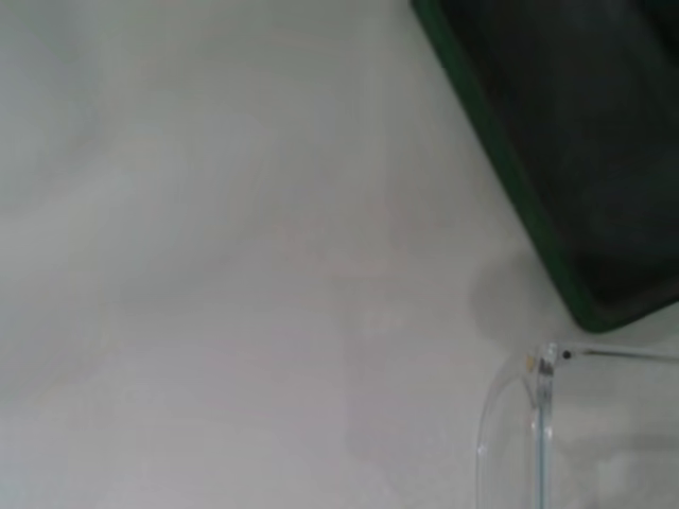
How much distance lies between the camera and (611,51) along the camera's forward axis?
25.3 centimetres

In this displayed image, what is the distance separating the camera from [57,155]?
0.809ft

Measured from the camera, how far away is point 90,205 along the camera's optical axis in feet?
0.79

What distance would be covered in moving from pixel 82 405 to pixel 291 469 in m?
0.07

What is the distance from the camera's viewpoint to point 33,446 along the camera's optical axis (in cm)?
21.7

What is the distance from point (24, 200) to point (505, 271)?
0.593 ft

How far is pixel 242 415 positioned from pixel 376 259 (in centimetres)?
7.4

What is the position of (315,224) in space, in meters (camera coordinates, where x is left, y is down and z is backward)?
(0.012, -0.013, -0.243)

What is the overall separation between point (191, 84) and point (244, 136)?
0.101ft

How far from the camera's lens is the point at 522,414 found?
22.7 centimetres

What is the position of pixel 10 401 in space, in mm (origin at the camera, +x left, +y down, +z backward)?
(115, 49, -221)

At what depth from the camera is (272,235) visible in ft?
0.79

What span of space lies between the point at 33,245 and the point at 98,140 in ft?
0.15

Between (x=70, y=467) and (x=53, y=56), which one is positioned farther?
(x=53, y=56)

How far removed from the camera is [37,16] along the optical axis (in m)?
0.26

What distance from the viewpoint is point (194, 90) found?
0.26 m

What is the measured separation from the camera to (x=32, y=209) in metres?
0.24

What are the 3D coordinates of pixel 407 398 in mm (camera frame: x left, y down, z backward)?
(-22, 49, -226)

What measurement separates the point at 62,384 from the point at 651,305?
209 millimetres
